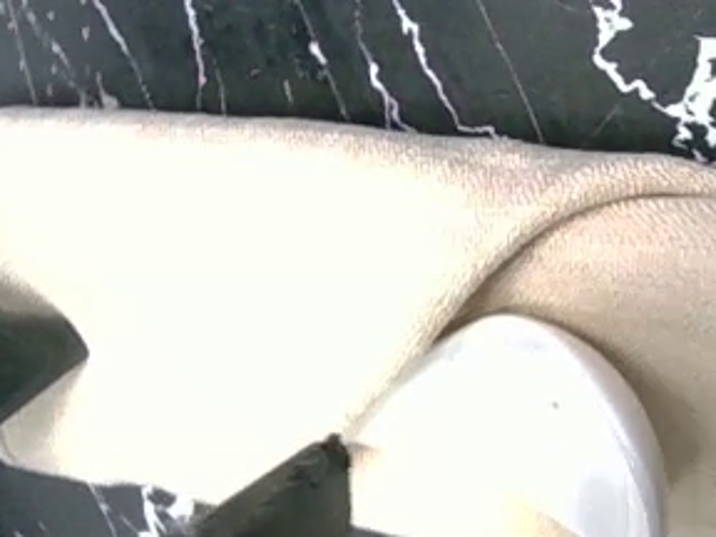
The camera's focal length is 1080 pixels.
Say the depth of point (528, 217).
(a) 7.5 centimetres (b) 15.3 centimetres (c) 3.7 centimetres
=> (b)
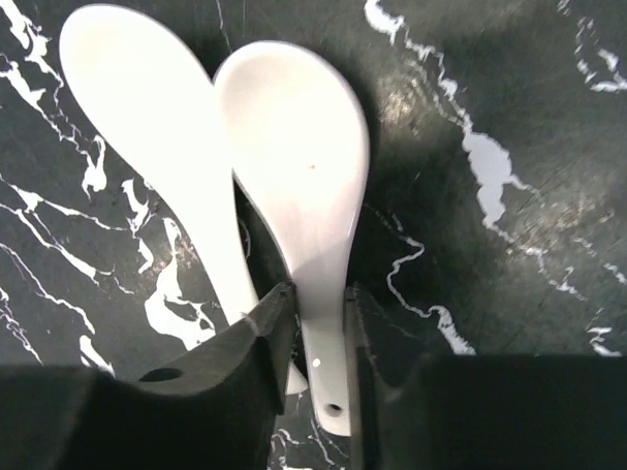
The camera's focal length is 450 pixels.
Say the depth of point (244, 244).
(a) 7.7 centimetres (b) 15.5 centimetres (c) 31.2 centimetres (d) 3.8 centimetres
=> (b)
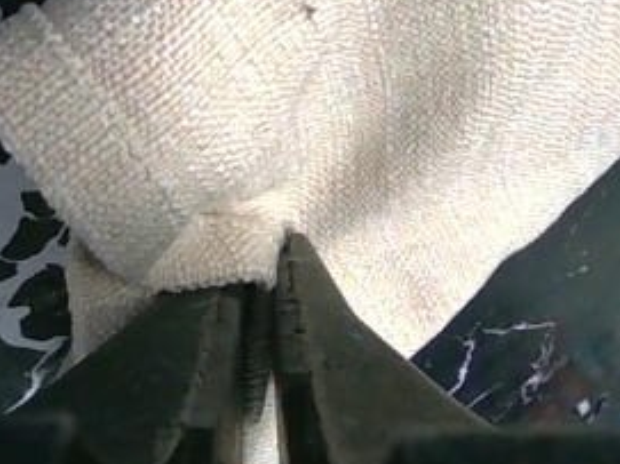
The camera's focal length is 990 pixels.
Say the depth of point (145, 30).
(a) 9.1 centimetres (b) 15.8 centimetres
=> (a)
